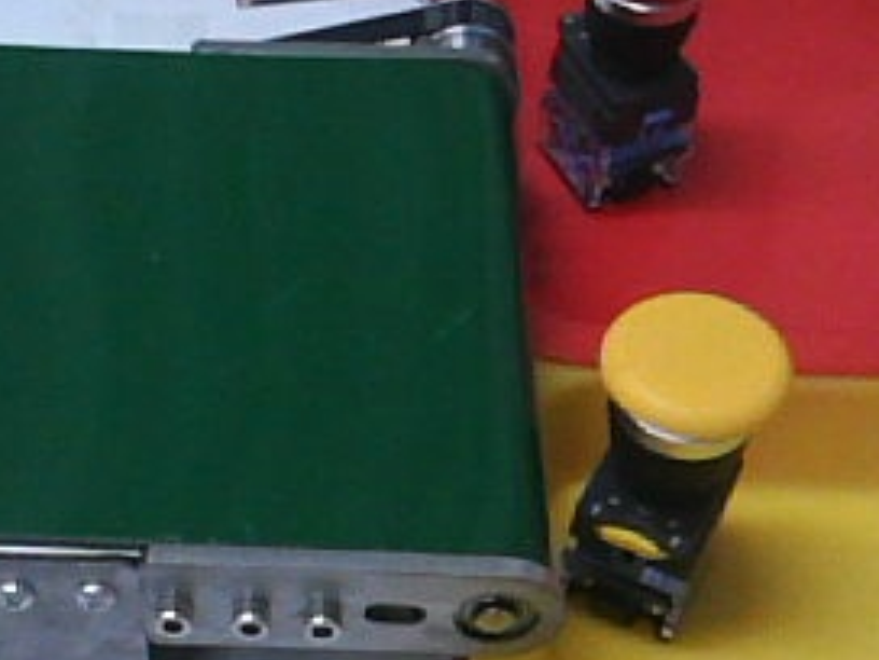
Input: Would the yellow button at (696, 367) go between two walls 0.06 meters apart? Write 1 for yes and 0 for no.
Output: 1
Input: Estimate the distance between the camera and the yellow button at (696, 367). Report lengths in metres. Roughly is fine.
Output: 0.32 meters.
